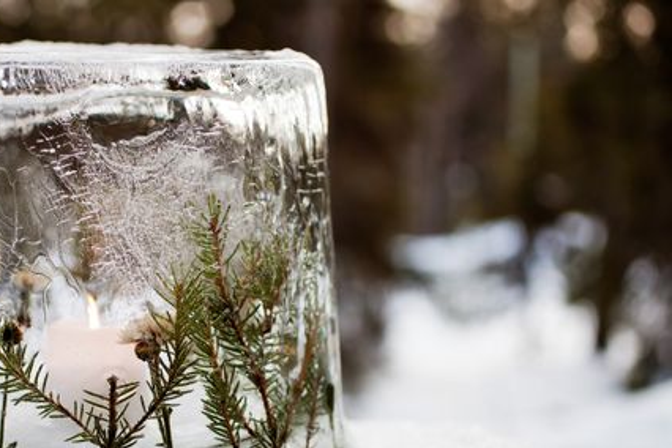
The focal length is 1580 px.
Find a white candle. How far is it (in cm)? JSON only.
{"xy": [87, 357], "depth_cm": 77.0}
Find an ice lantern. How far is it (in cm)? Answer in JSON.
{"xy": [100, 261], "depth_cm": 78.7}
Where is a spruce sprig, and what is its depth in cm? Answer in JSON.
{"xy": [259, 352], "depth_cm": 79.4}
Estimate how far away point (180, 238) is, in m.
0.79
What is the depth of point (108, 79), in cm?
78.0
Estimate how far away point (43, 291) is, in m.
0.79
